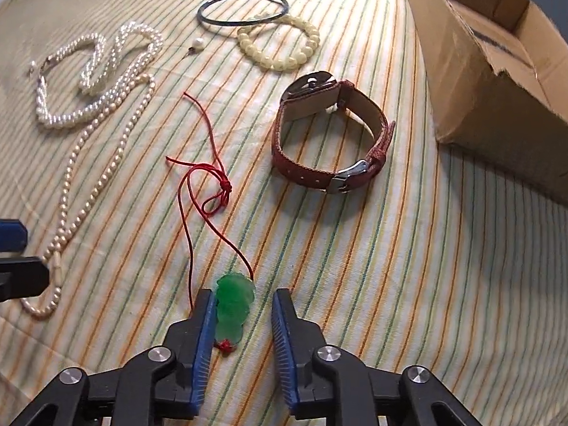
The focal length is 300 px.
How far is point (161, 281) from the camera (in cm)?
12.6
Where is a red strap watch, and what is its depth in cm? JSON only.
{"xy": [318, 91], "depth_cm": 13.2}
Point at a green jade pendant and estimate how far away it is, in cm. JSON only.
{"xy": [235, 293], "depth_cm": 11.8}
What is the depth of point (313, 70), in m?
0.161
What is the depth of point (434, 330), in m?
0.108
